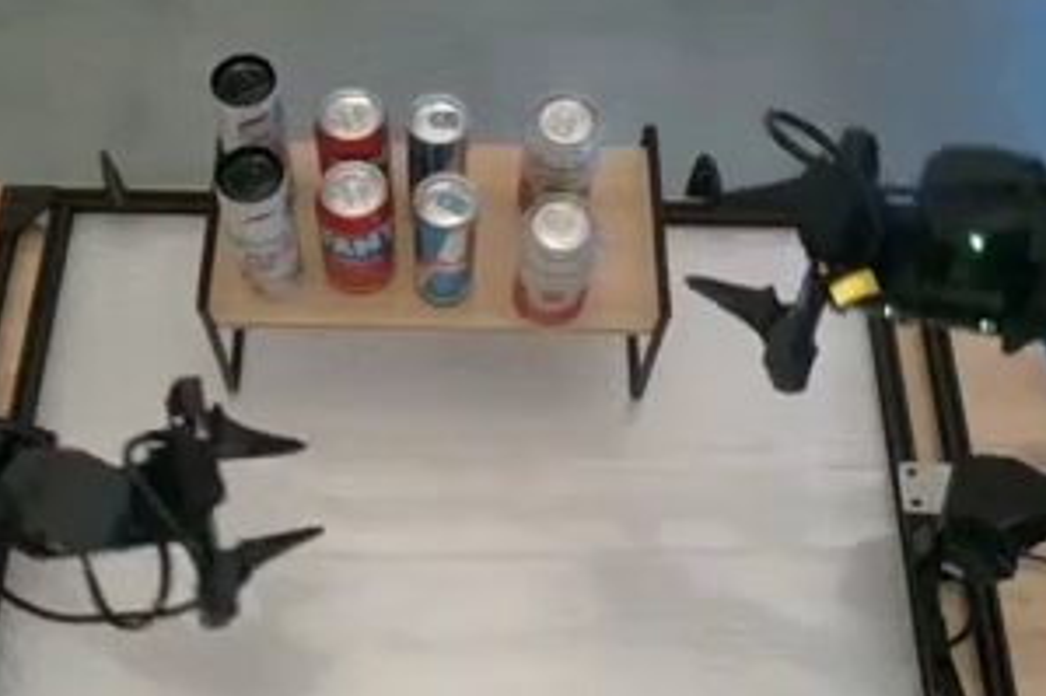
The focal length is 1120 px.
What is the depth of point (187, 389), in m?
0.82
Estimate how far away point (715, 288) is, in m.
0.77
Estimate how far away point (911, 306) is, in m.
0.70
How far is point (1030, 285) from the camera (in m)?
0.63
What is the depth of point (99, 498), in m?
0.70
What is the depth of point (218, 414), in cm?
82.7
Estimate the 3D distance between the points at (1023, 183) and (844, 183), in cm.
9.9
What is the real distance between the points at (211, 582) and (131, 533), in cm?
6.5
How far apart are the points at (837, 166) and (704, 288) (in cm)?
11.8
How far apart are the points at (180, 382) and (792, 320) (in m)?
0.43
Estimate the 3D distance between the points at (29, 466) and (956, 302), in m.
0.58
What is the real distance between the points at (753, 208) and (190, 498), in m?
0.44
